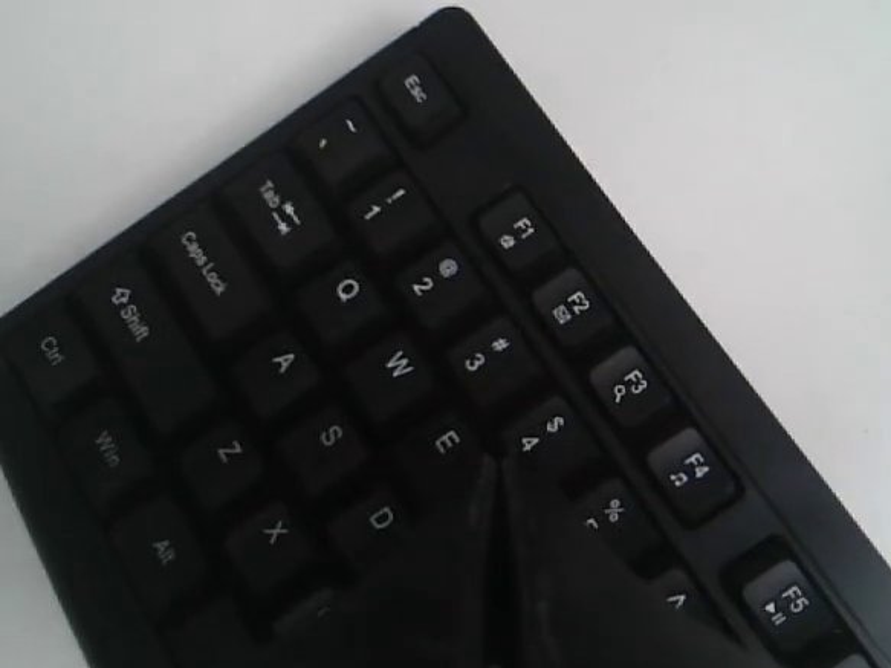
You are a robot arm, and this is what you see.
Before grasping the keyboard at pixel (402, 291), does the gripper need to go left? Yes.
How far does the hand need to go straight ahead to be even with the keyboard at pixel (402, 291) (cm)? About 4.8cm.
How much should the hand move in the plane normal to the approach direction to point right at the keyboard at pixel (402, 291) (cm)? Left: 1.9cm and up: 2.8cm.
